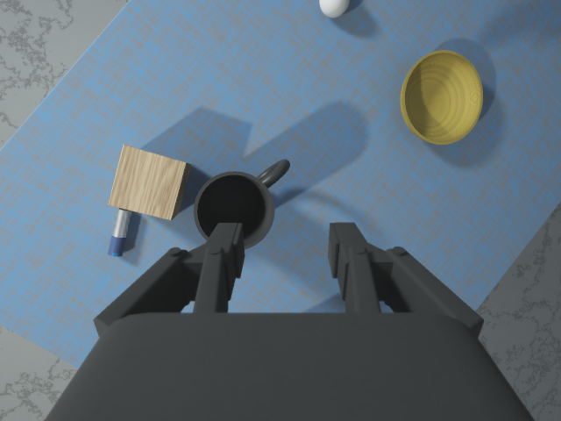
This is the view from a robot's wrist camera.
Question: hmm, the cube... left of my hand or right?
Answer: left

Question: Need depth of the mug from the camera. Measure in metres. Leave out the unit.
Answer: 0.354

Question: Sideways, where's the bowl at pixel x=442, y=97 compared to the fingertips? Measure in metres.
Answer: right by 0.195

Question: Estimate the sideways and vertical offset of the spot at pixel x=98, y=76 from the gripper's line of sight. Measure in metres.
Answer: left by 0.190, then up by 0.061

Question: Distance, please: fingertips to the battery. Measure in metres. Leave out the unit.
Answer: 0.245

